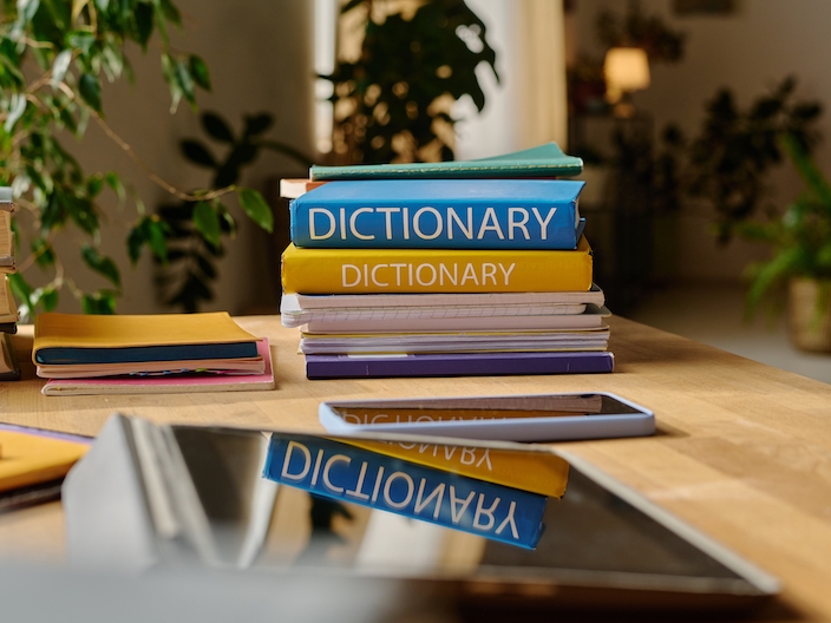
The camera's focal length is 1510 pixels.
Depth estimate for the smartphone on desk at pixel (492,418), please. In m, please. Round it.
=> approximately 0.78 meters
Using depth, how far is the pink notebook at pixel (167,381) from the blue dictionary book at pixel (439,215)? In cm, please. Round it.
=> approximately 20 centimeters
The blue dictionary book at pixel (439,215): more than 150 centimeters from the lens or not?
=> no
